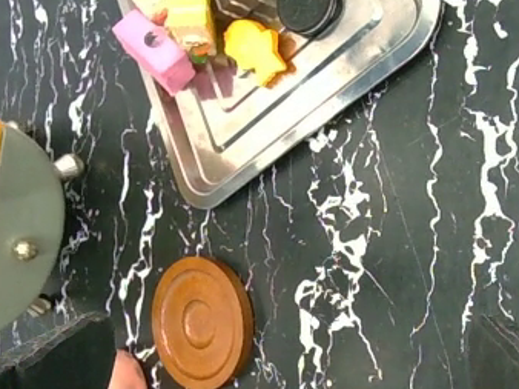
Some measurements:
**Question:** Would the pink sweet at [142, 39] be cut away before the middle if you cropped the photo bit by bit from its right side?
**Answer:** no

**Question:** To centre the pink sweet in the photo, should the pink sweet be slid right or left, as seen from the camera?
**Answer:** right

